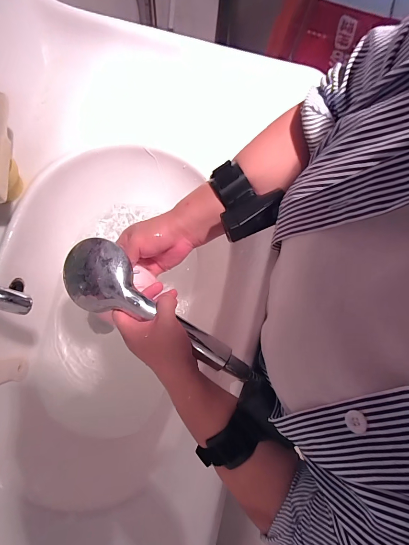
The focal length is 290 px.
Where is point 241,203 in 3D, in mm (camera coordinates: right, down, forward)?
(37, -67, 330)

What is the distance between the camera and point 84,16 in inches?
18.13

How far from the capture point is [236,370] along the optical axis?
0.331m

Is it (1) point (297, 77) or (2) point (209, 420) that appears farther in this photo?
(1) point (297, 77)

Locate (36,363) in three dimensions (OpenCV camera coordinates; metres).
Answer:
(-0.285, 0.158, 0.453)

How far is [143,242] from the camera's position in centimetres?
35.0

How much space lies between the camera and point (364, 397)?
0.537 feet

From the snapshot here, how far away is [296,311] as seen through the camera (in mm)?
218

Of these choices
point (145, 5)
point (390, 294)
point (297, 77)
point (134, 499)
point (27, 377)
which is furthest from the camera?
point (145, 5)

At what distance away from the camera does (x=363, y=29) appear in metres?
1.828

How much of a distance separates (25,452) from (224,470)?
11.80 inches

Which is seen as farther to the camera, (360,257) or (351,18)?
(351,18)

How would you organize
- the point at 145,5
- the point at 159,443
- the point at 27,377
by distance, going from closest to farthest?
the point at 159,443
the point at 27,377
the point at 145,5

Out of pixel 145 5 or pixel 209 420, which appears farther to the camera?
pixel 145 5

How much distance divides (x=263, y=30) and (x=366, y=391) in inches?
84.95

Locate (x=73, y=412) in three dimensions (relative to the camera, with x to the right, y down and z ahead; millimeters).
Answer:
(-218, 236, 439)

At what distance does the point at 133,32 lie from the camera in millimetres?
460

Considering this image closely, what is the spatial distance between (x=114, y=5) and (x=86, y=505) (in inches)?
48.83

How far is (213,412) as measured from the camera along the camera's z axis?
27.9cm

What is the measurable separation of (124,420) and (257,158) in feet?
1.388

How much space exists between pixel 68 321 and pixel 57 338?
0.115 feet

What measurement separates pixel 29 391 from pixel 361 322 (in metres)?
0.482

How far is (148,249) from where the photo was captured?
353mm
